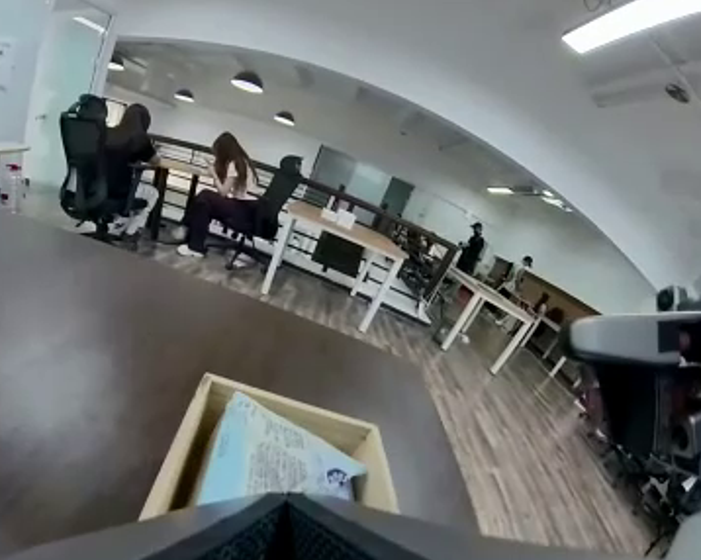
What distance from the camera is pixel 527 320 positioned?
2.947 metres

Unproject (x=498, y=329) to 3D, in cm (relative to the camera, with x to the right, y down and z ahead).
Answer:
(294.8, 87.9, 574.1)

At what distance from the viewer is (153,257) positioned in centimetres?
210.1

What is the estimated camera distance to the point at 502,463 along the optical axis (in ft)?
5.374

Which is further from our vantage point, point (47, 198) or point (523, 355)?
point (523, 355)

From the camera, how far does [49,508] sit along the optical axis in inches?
3.12

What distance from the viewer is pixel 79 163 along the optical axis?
138.1cm

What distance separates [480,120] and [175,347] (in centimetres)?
356.5

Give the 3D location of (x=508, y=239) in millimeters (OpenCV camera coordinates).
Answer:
(3030, -847, 5731)

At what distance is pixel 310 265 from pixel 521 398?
274.4 cm

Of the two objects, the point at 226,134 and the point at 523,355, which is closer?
the point at 226,134

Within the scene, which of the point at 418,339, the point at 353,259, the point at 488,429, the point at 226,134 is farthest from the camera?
the point at 353,259

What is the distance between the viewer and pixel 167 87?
482.5 cm

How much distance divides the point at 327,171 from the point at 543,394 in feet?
15.705

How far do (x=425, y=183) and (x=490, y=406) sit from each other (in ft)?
13.065

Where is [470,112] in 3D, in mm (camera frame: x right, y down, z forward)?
(1250, -1721, 2965)

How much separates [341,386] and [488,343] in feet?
14.753

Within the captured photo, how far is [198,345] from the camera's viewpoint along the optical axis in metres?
0.304

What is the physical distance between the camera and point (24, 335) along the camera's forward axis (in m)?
0.178

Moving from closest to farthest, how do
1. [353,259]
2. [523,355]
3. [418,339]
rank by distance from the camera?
[418,339]
[353,259]
[523,355]

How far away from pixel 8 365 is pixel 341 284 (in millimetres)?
3263

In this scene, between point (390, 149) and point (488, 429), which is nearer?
point (488, 429)

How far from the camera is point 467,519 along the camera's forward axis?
0.756 ft
